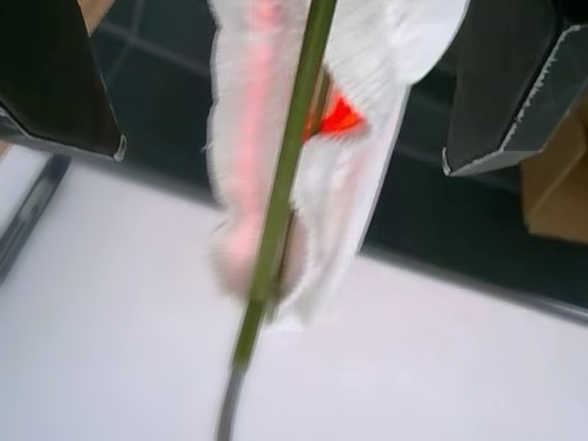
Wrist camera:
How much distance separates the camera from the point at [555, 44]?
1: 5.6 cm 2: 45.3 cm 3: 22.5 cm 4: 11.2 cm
1
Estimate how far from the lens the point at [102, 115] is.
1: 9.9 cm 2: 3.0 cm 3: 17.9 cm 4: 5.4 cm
1
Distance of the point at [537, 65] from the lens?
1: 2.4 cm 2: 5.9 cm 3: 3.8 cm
2
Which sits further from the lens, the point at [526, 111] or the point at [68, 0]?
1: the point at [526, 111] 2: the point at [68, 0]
2
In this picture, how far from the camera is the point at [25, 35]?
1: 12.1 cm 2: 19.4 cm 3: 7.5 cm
3
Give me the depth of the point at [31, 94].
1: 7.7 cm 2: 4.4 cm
1
